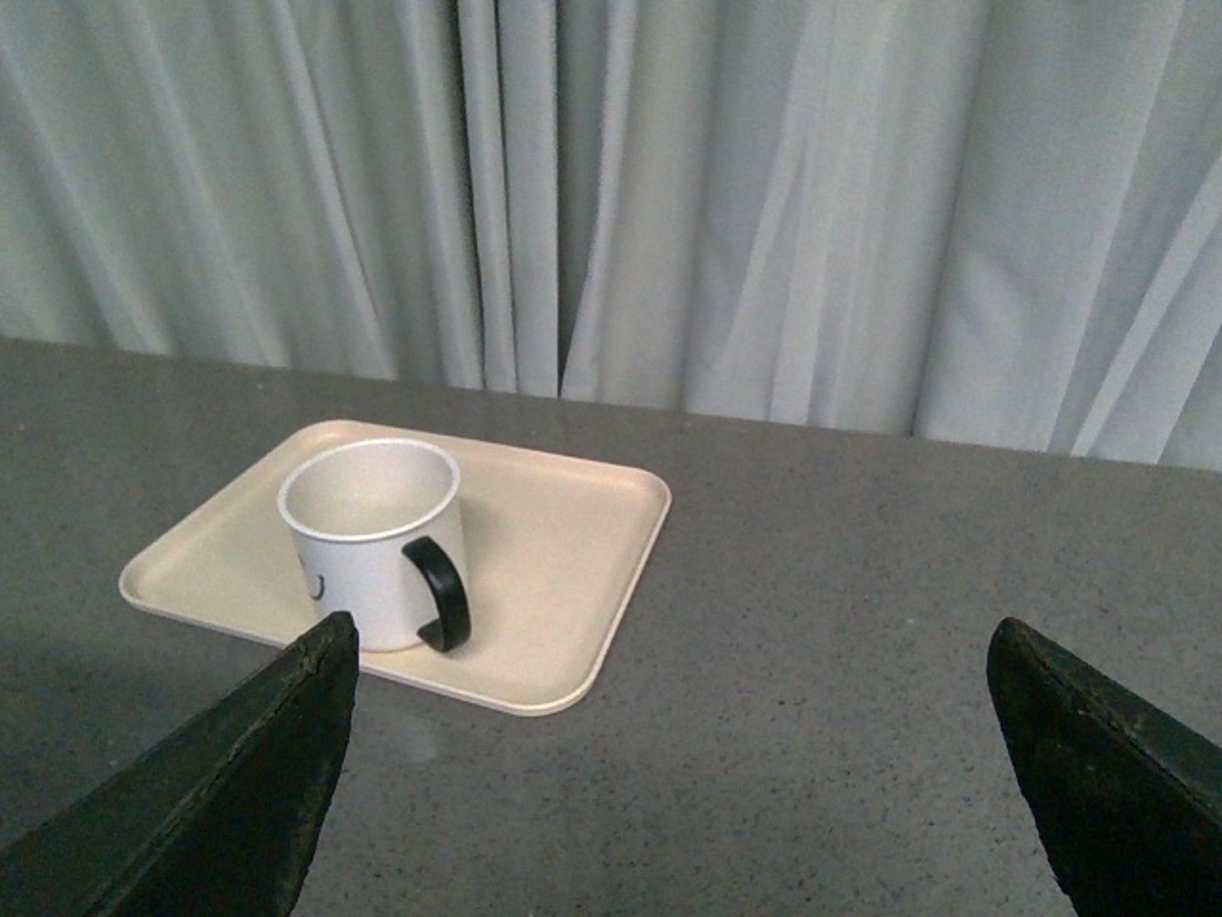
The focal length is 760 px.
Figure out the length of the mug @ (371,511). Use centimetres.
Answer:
around 12.1 centimetres
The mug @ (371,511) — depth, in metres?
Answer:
0.458 metres from the camera.
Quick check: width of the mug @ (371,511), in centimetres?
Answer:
Something like 8.3 centimetres.
